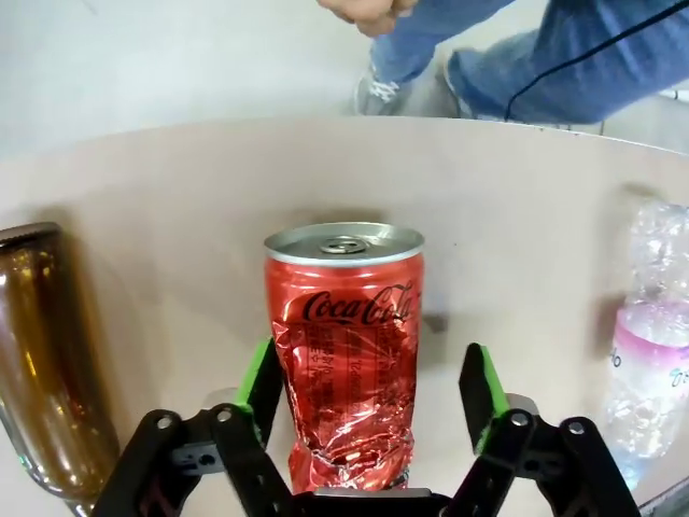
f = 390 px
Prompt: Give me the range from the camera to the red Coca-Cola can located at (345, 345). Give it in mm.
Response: 111 mm.

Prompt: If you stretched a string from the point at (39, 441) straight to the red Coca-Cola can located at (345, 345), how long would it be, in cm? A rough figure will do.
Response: 14 cm.

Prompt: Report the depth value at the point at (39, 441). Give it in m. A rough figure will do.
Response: 0.12 m.

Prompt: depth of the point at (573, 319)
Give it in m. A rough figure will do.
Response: 0.17 m.

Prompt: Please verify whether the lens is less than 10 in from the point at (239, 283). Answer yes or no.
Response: Yes.

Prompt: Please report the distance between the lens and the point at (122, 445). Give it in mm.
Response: 171 mm.

